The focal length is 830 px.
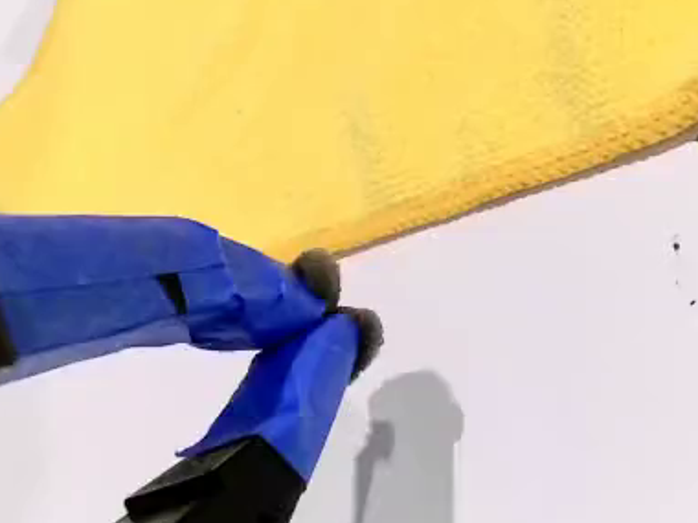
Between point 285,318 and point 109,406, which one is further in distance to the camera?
point 109,406

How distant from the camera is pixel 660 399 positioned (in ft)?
0.436

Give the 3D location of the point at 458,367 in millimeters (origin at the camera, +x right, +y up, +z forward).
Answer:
(21, -21, 161)

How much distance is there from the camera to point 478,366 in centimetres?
15.8

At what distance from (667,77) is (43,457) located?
0.636 ft

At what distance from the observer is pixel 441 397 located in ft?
0.532

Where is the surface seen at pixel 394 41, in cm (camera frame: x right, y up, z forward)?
(1.1, 5.2, 19.6)

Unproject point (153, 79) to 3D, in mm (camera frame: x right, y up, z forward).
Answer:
(-61, 57, 265)

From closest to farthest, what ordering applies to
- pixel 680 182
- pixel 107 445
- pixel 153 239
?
pixel 153 239 < pixel 680 182 < pixel 107 445

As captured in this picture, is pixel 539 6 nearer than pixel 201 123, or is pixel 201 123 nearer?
pixel 539 6

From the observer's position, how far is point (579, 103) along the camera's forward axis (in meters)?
0.156

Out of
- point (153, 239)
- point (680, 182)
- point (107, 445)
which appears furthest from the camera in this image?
point (107, 445)

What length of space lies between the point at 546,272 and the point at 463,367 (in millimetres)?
25

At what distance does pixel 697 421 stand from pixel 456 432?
4.6 centimetres

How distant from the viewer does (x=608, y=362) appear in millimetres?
141

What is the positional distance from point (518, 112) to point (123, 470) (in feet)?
0.436

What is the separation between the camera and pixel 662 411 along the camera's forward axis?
0.132m

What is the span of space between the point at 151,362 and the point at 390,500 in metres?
0.088

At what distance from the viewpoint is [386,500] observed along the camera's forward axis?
0.536ft

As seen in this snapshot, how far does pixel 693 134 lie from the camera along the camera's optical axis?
143mm

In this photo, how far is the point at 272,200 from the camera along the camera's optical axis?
208mm

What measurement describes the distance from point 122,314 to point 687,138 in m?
0.103

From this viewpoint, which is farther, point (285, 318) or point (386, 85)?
point (386, 85)
